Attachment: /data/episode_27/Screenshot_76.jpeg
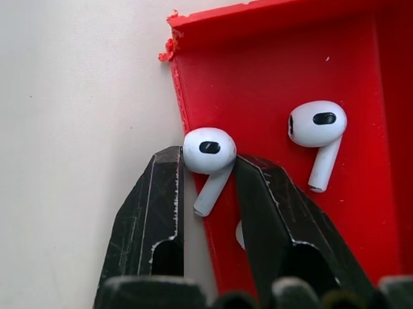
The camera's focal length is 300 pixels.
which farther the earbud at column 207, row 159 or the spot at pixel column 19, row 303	The spot at pixel column 19, row 303.
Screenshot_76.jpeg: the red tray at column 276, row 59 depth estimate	10.5 centimeters.
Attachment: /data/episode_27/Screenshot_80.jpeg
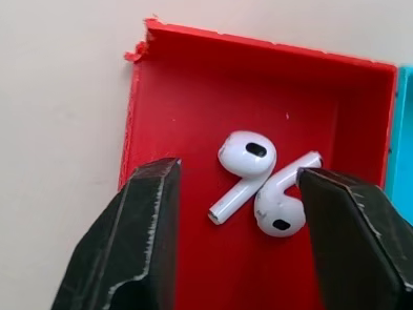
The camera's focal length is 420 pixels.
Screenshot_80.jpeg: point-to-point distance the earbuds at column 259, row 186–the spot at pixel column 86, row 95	6.7 centimeters.
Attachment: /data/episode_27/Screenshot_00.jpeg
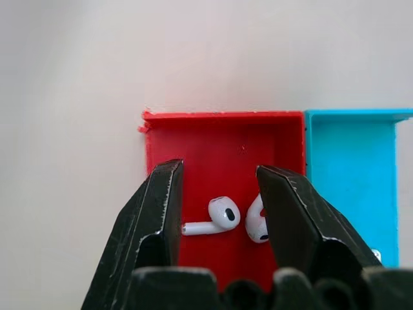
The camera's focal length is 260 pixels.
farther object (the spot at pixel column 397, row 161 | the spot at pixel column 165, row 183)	The spot at pixel column 397, row 161.
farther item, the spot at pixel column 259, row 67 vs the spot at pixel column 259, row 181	The spot at pixel column 259, row 67.
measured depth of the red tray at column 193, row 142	14.6 centimeters.
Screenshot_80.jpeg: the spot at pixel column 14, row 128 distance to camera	13.7 centimeters.
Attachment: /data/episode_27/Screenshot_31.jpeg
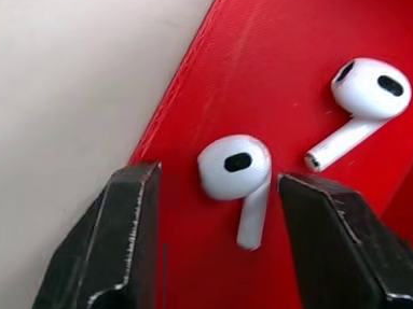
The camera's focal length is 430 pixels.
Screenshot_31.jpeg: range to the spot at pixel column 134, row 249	6.6 centimeters.
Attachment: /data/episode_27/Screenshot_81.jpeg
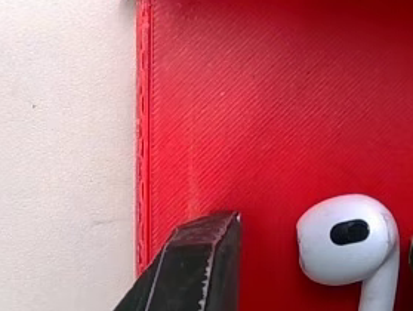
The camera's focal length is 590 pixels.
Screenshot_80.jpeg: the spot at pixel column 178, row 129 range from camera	14.2 centimeters.
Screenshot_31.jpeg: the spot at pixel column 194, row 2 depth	10.7 centimeters.
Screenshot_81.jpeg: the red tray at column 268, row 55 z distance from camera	10.9 centimeters.
